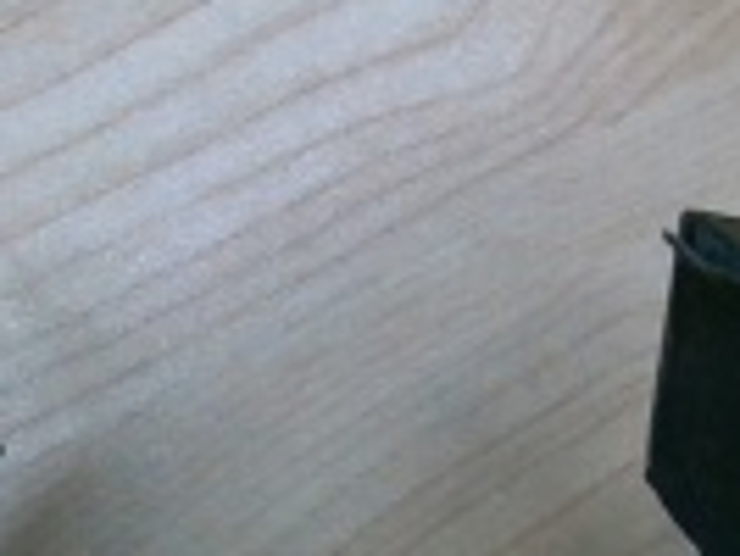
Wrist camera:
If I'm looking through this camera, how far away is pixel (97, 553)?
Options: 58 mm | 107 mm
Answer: 107 mm
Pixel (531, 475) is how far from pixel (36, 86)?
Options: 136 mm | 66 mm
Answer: 66 mm
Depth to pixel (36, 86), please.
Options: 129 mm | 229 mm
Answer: 129 mm
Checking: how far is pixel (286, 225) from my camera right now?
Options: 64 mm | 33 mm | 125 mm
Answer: 125 mm
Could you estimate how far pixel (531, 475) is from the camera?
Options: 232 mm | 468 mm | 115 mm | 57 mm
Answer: 115 mm
